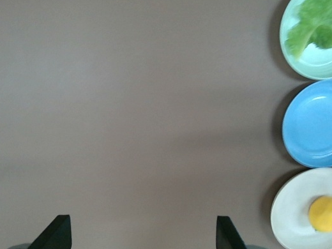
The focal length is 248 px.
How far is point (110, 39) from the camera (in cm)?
50.4
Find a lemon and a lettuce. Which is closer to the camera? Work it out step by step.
Lemon: pixel (328, 213), depth ≈ 55.9 cm
Lettuce: pixel (323, 28), depth ≈ 49.5 cm
Comparison: 49.5 < 55.9
Closer: lettuce
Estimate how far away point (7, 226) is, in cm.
58.6
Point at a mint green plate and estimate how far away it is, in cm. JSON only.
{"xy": [326, 66], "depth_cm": 52.3}
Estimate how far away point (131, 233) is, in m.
0.60
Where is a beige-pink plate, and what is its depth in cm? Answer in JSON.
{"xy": [284, 217], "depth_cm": 60.3}
